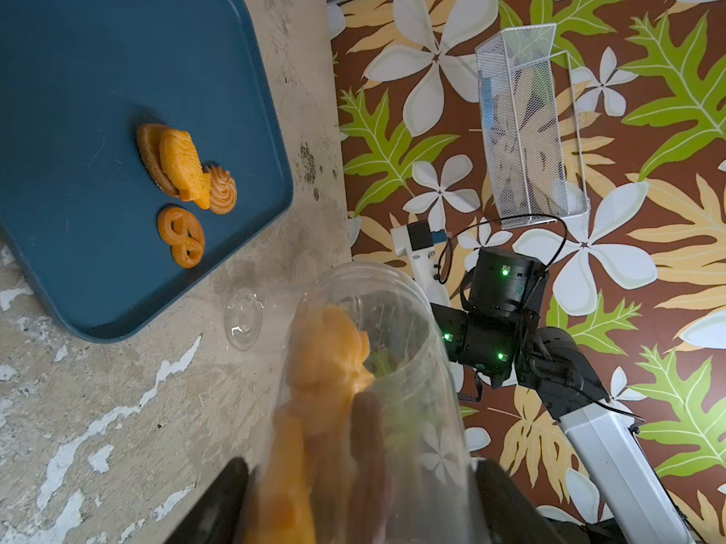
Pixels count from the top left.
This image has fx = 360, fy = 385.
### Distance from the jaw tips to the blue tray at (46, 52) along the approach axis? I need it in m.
The blue tray at (46, 52): 0.177 m.

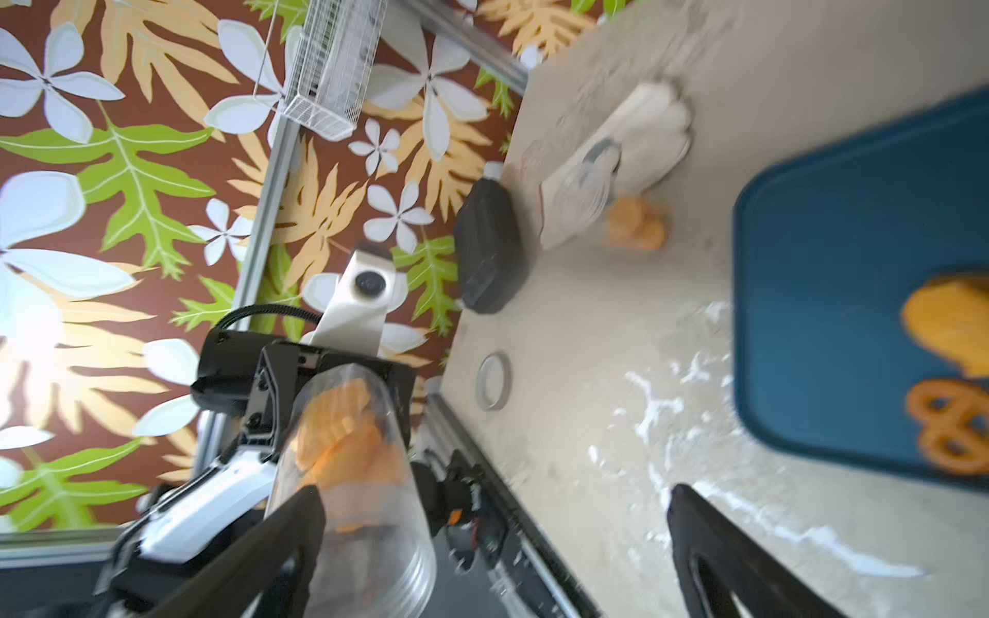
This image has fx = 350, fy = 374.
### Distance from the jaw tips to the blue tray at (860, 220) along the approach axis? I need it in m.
The blue tray at (860, 220): 0.190 m.

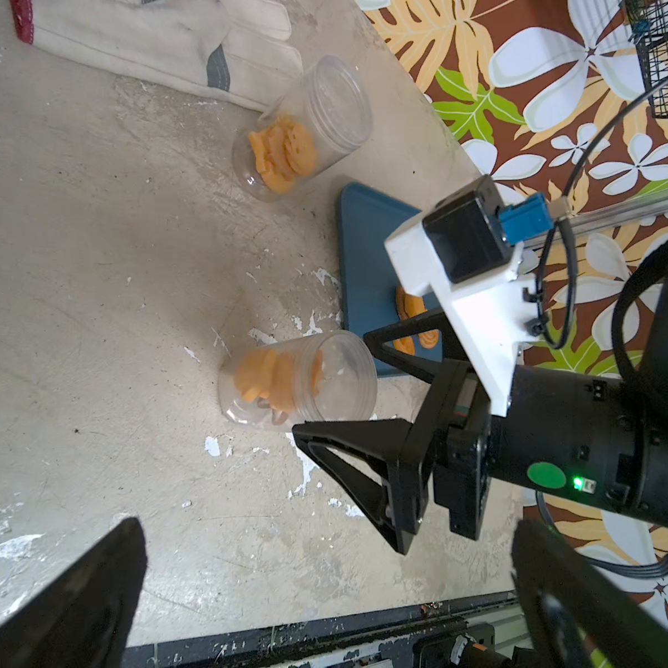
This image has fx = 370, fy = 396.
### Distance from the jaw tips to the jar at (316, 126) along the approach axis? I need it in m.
The jar at (316, 126): 0.244 m.

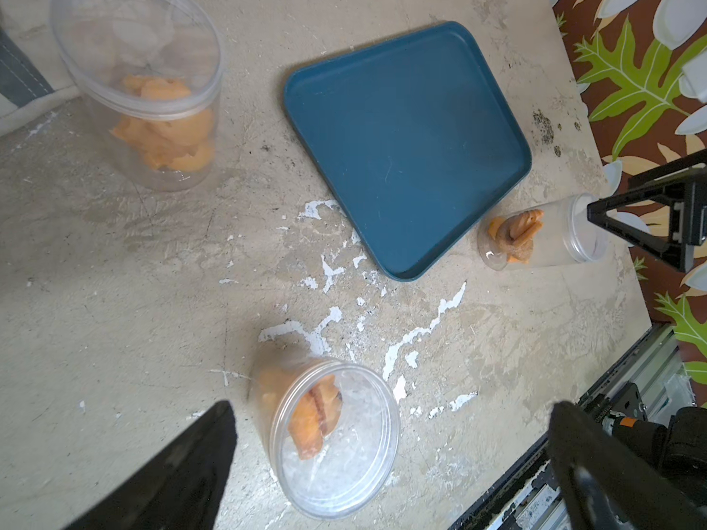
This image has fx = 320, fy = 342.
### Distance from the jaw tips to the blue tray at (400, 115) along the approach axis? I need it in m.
The blue tray at (400, 115): 0.326 m.

